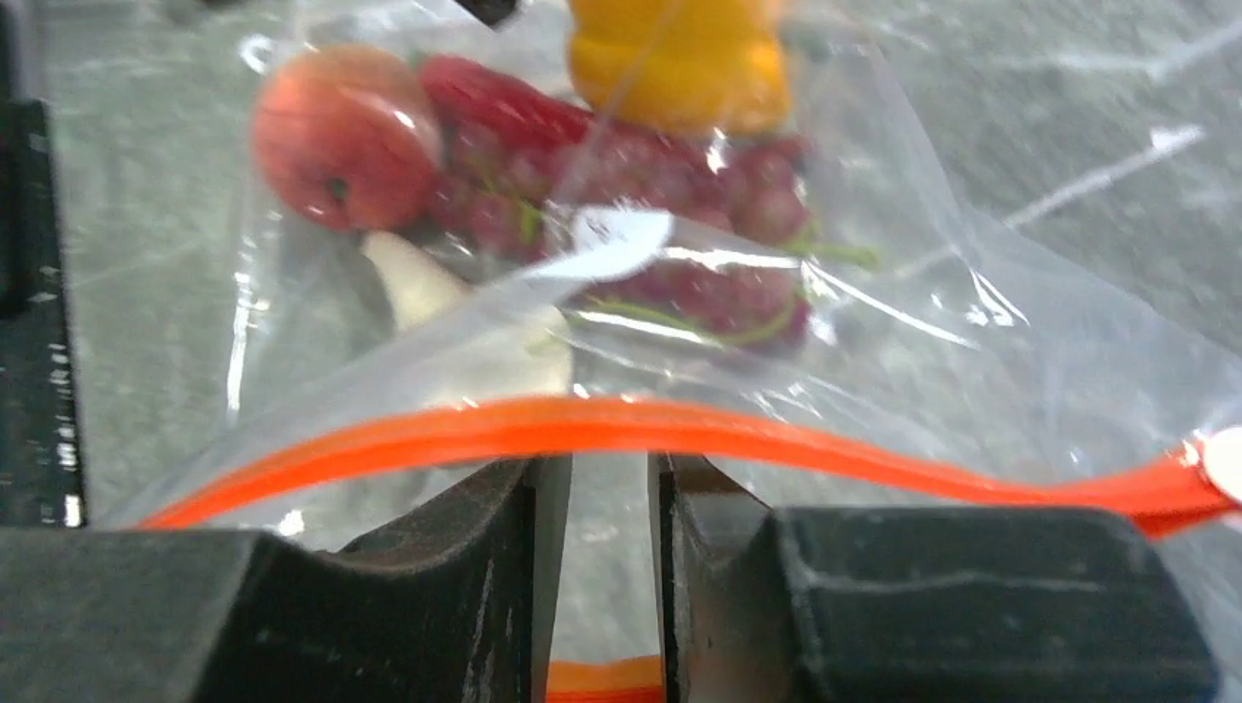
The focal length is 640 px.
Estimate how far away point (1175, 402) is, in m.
0.204
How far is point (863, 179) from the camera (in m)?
0.246
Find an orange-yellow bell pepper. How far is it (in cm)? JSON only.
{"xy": [674, 59], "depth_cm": 20.6}
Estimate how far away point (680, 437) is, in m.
0.138
